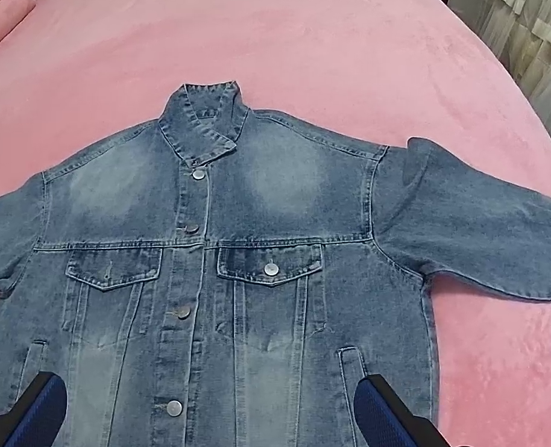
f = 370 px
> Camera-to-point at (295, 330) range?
roughly 0.514 meters
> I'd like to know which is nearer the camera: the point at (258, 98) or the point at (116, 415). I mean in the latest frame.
the point at (116, 415)
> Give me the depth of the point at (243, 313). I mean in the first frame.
roughly 0.523 meters
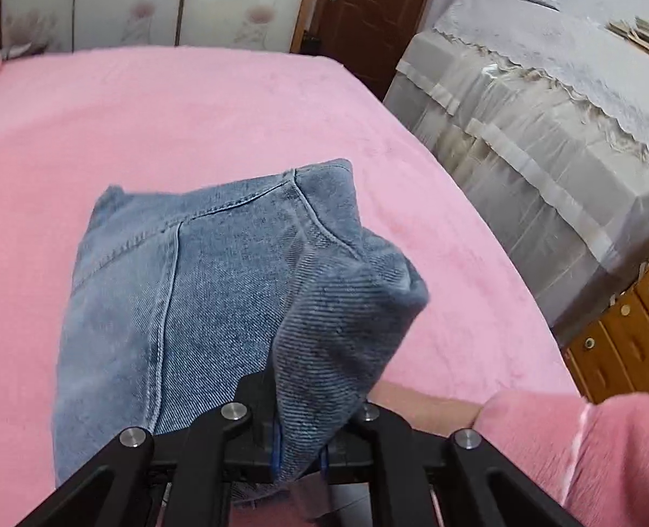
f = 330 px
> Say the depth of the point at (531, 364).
roughly 0.458 meters
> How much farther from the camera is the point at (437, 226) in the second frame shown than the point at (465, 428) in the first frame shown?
0.204 meters
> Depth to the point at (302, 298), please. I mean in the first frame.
roughly 0.544 meters
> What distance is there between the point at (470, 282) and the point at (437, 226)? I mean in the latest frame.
roughly 0.148 meters
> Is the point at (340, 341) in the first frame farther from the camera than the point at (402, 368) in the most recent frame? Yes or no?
yes
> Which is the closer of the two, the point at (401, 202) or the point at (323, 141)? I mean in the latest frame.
the point at (401, 202)
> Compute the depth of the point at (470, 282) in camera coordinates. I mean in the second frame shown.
roughly 0.556 meters
